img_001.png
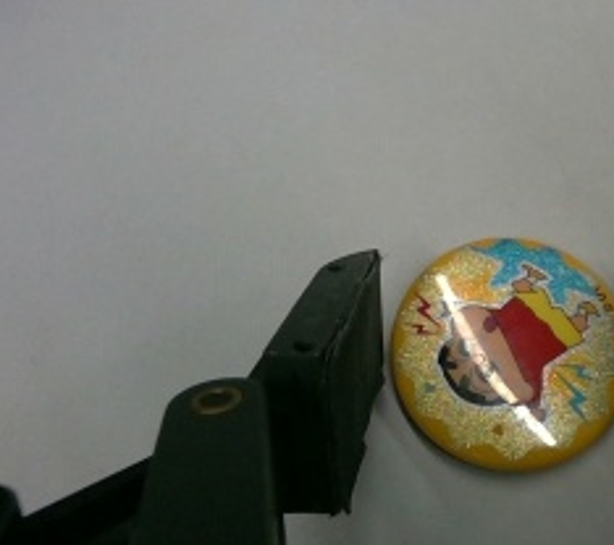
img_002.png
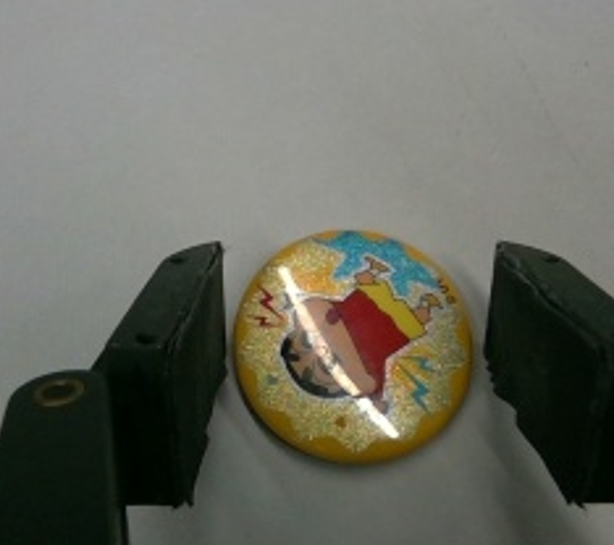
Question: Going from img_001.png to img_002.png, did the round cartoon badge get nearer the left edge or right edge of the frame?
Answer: Left edge.

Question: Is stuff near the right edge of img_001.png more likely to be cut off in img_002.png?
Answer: No.

